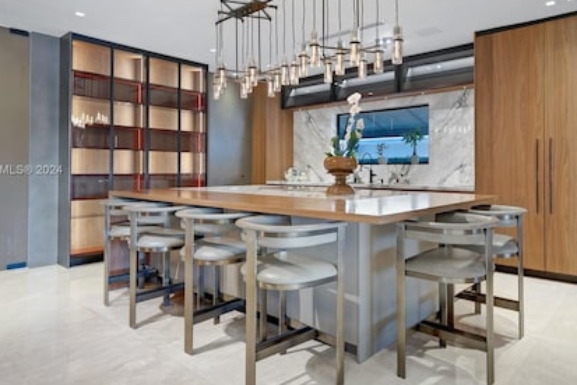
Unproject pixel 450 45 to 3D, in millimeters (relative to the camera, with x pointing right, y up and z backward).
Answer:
(2073, 1881, -4936)

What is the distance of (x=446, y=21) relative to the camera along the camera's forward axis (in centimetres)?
413

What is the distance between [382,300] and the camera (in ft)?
8.25

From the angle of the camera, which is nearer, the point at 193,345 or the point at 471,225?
the point at 471,225

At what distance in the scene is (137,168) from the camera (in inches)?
227

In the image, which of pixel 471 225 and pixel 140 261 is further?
pixel 140 261

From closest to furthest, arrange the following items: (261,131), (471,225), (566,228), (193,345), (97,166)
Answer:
(471,225) < (193,345) < (566,228) < (97,166) < (261,131)

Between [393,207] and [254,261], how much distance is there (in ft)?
2.77

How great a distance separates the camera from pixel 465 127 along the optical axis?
5.17 metres

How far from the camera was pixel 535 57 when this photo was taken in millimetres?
3922

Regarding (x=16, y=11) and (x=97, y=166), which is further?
(x=97, y=166)

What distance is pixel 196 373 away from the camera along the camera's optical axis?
2.36 meters

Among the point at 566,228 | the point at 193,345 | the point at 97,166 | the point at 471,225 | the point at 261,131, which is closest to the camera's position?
the point at 471,225

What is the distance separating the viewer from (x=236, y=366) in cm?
242

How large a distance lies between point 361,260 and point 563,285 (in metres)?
2.68

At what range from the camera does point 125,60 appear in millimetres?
5577

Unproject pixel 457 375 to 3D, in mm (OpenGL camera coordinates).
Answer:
(921, -989, -2185)

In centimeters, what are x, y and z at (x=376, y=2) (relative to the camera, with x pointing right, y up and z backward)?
(83, 178, -367)

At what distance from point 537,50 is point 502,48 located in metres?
0.36

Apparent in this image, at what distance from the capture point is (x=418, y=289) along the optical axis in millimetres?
2743

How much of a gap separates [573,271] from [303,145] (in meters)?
4.51

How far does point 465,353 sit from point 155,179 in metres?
4.73

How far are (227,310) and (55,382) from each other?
1.00 meters
